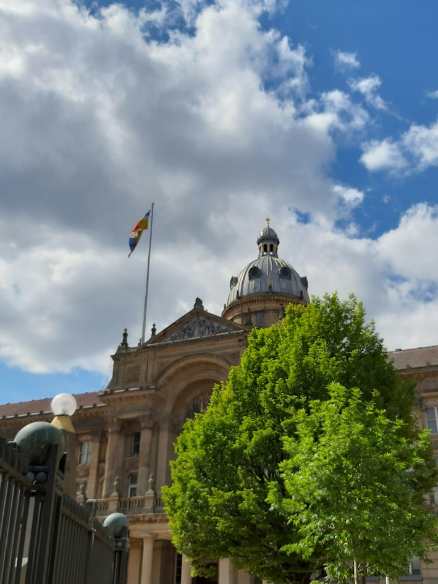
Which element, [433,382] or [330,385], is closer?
[330,385]

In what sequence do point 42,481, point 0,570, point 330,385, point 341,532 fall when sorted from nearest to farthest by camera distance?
point 0,570
point 42,481
point 341,532
point 330,385

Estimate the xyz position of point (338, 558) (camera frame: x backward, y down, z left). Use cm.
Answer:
(-1671, 706, -316)

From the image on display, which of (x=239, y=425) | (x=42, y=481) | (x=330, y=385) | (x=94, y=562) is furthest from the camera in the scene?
(x=239, y=425)

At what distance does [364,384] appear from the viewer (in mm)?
23022

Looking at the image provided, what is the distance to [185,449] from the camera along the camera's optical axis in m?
29.3

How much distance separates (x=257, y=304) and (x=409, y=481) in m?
38.8

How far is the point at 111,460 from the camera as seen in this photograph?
155ft

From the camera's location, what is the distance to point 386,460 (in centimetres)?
1670

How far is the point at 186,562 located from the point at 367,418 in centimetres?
2714

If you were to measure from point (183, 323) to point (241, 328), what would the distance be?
534 centimetres

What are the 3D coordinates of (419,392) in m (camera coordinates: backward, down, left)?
(-42.60, 6.78, -13.55)

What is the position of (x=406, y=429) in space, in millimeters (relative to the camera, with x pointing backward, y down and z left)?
(-24473, 5334, -7259)

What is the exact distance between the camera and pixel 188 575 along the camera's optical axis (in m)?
40.2

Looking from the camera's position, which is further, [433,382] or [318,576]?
[433,382]

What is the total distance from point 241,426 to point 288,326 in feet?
17.8

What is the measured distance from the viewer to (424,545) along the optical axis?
18.3 metres

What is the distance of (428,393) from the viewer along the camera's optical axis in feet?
139

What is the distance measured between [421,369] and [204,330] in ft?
51.3

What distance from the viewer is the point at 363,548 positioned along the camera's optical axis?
1550cm

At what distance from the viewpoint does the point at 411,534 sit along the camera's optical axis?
1665 centimetres

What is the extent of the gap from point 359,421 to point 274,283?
4537 cm
